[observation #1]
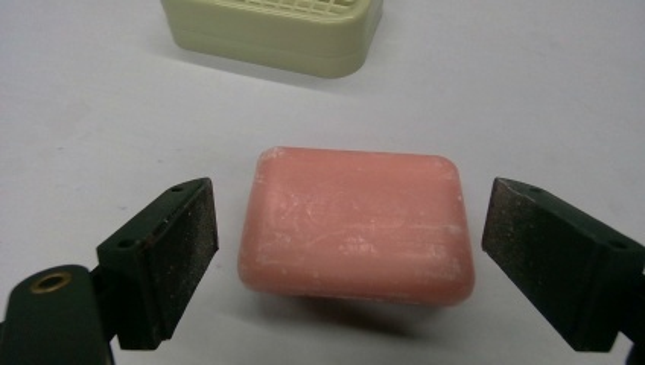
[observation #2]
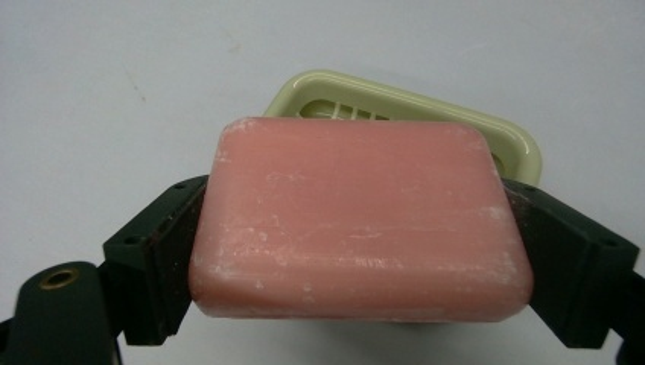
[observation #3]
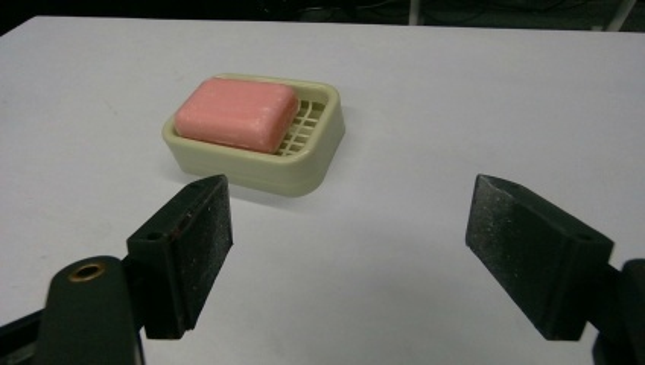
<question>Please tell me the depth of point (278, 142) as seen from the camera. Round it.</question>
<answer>9 inches.</answer>
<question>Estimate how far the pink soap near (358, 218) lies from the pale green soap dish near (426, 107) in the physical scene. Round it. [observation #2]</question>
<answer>4 inches.</answer>
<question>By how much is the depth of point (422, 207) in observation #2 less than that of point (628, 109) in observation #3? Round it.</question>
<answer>6 inches.</answer>
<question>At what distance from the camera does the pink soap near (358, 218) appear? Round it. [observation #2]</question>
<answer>3 inches.</answer>
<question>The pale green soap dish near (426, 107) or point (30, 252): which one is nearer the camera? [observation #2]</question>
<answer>The pale green soap dish near (426, 107).</answer>
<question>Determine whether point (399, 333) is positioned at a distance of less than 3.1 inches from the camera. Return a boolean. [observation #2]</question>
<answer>False</answer>
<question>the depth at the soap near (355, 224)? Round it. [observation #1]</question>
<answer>4 inches.</answer>
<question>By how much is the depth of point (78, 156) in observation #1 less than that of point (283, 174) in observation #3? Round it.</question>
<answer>2 inches.</answer>
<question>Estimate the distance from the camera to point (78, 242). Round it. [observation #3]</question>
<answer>9 inches.</answer>
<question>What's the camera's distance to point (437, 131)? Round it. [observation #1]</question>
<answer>7 inches.</answer>
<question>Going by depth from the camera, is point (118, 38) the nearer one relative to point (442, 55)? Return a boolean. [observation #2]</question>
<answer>False</answer>
